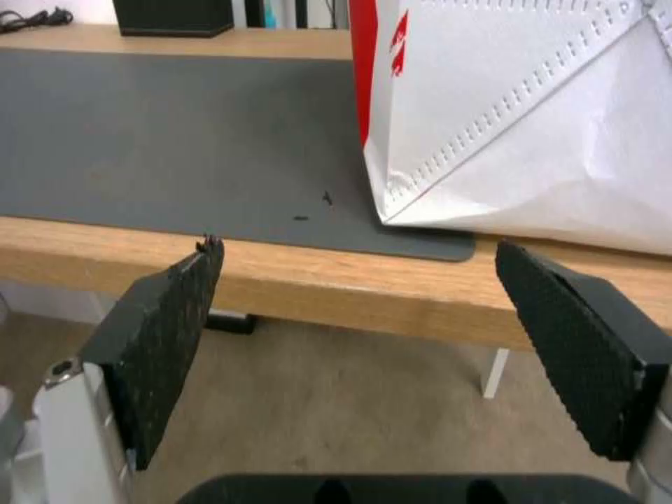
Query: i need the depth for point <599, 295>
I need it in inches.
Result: It's 3.6in away.
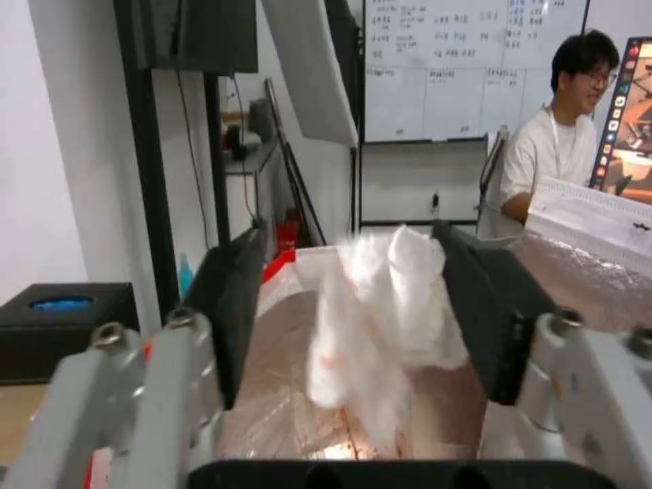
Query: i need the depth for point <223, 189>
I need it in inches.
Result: It's 51.7in away.
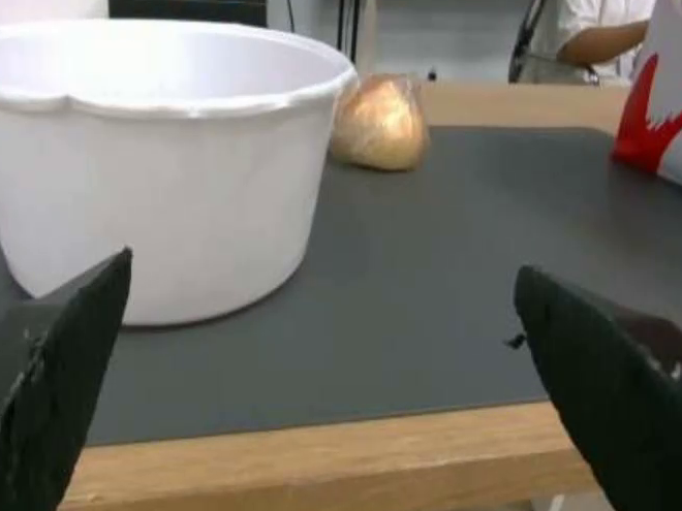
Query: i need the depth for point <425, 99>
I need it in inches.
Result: It's 29.0in away.
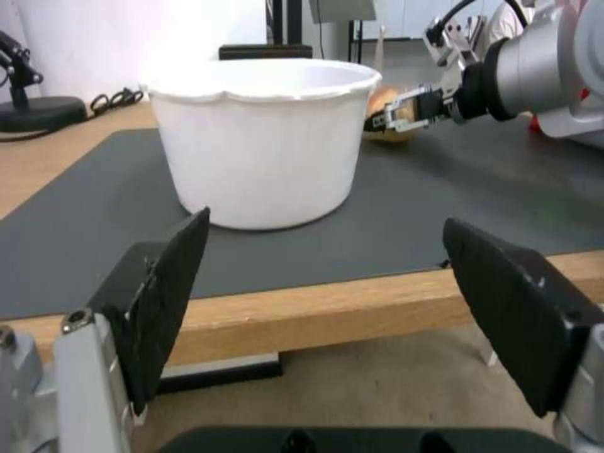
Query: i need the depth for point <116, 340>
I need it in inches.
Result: It's 3.0in away.
